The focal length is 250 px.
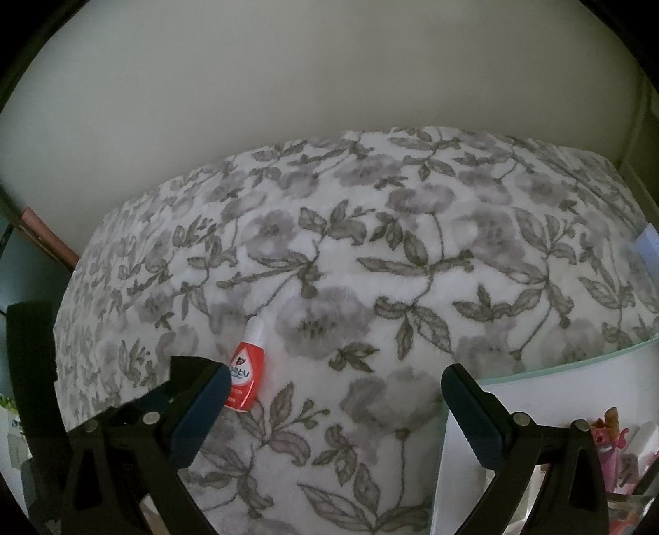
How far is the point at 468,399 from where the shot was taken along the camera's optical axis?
0.261 feet

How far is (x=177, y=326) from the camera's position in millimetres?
229

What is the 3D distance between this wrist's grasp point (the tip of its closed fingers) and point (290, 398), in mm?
70

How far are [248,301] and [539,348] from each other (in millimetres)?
241

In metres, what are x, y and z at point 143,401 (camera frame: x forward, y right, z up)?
(0.143, -0.150, -0.087)

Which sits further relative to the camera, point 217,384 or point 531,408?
point 531,408

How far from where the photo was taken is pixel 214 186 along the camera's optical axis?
0.338 m

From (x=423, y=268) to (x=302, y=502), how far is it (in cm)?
20.1

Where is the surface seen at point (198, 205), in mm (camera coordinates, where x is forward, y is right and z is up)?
(326, -203, 126)

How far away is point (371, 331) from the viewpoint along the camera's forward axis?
0.595ft

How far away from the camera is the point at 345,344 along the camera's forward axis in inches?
7.15

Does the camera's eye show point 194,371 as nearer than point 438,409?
No

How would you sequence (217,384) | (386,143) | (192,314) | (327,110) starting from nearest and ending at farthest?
(217,384)
(192,314)
(386,143)
(327,110)

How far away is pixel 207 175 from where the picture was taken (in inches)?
14.34

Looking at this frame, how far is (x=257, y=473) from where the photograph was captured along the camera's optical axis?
14.9 centimetres

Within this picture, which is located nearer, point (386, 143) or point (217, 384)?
point (217, 384)

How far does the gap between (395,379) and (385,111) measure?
363 mm

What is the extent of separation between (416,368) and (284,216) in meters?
0.197

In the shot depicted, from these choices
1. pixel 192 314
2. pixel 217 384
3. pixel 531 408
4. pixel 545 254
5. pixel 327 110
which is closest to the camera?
pixel 217 384

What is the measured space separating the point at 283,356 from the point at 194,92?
440 millimetres

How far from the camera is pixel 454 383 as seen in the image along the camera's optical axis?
93 mm

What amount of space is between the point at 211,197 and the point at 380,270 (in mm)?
279

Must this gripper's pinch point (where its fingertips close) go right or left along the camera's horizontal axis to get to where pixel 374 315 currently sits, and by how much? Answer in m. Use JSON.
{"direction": "right", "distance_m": 0.029}

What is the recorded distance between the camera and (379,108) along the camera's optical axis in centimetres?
30.5

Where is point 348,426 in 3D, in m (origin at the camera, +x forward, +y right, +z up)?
(0.154, 0.010, -0.093)

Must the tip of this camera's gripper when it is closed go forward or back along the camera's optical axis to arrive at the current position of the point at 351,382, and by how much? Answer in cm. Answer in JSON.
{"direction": "forward", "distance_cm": 3.9}

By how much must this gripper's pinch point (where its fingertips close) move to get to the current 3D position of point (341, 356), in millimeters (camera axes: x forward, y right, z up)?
(50, 4, -11)
